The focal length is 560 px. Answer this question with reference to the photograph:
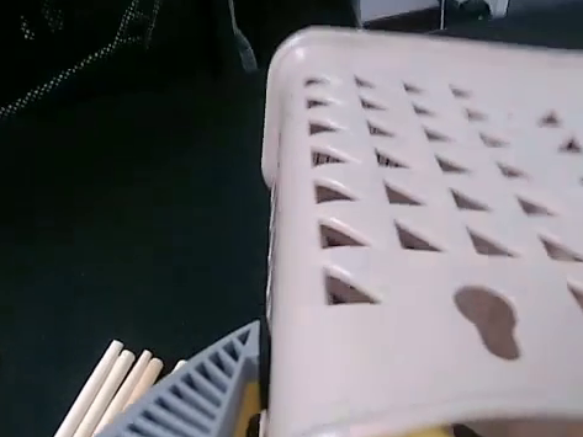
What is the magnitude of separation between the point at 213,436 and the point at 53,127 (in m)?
0.323

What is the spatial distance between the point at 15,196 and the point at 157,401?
0.866 ft

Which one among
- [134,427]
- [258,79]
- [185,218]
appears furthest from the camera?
[258,79]

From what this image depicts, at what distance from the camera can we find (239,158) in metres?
0.321

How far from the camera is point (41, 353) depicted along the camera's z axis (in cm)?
24.5

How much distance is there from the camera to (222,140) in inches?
13.16

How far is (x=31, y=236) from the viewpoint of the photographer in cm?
29.6

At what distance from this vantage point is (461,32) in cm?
38.8

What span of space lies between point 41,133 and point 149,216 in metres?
0.119

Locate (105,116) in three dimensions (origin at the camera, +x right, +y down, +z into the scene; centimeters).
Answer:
(-12.0, -6.6, 36.7)

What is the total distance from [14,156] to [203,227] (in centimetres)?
14.5

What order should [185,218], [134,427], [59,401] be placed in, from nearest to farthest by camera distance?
[134,427], [59,401], [185,218]

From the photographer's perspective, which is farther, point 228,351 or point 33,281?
point 33,281

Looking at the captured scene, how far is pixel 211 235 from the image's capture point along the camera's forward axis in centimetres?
28.2

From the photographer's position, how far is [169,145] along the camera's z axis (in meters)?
0.337

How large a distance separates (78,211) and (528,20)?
320 mm

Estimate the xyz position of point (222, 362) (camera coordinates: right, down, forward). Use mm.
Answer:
(-14, 29, 110)

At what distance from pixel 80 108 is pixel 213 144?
0.107m

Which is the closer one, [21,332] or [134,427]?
[134,427]

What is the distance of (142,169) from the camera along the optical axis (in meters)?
0.325

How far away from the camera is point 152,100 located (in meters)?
0.374

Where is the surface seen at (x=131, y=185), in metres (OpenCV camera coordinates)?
(-0.090, -0.019, 0.316)
